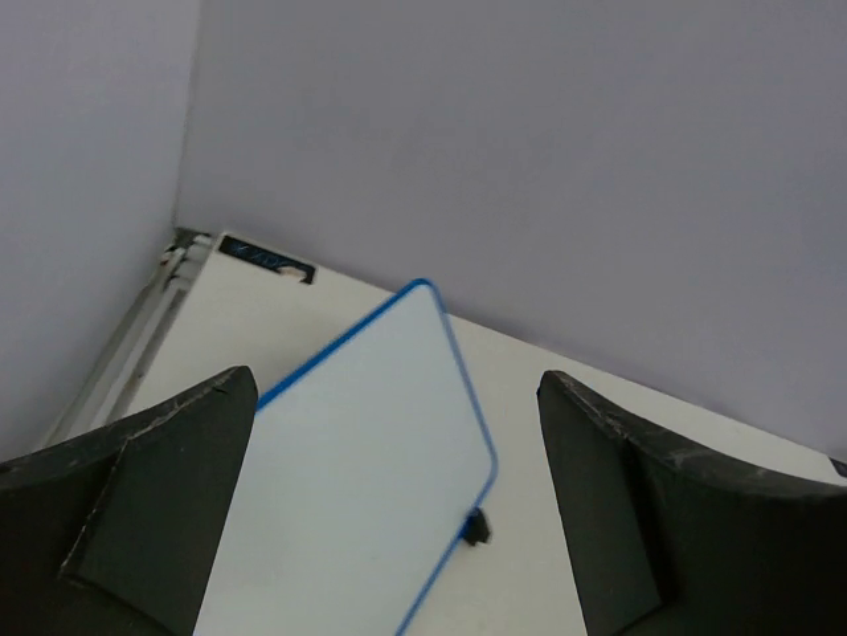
how far sideways is the whiteboard at pixel (x=355, y=456) from the tool tip
[cm] Leave out the unit. Count right as positive.
-3.6

Please report the distance between the lens and the whiteboard at pixel (x=355, y=456). [cm] Leave out the unit.
36.0

